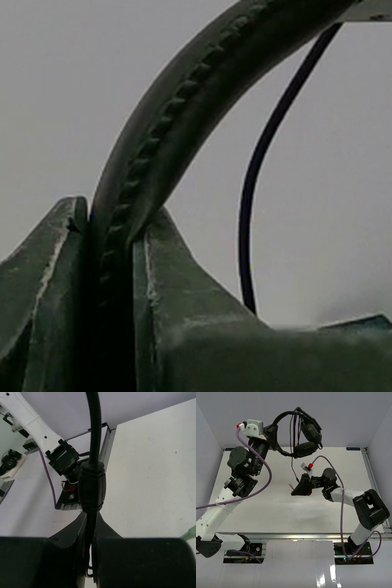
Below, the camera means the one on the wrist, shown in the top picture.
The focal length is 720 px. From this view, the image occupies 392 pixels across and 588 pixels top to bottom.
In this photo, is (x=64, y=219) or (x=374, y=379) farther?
(x=64, y=219)

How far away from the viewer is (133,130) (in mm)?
128

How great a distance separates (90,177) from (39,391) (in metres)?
0.629

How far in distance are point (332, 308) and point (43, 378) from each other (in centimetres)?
92.5

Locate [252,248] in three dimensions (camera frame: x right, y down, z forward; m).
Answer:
(0.065, 0.060, 0.856)

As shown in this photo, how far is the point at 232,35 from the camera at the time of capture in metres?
0.128

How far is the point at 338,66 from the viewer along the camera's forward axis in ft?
2.515

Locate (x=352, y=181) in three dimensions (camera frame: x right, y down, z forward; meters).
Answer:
(0.185, -0.019, 0.870)

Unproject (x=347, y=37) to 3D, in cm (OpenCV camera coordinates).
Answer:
(15.7, -16.7, 75.2)

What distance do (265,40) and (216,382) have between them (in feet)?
0.334

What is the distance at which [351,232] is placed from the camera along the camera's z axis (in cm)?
91.6

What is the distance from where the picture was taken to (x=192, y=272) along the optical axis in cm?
10.6

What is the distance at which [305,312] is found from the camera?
0.961m

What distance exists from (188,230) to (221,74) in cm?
67.1

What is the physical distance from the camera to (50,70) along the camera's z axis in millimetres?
625

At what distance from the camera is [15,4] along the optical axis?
0.579m

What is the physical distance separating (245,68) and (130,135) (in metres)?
0.024

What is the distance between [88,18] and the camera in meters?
0.615

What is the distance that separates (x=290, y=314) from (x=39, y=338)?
0.885 metres
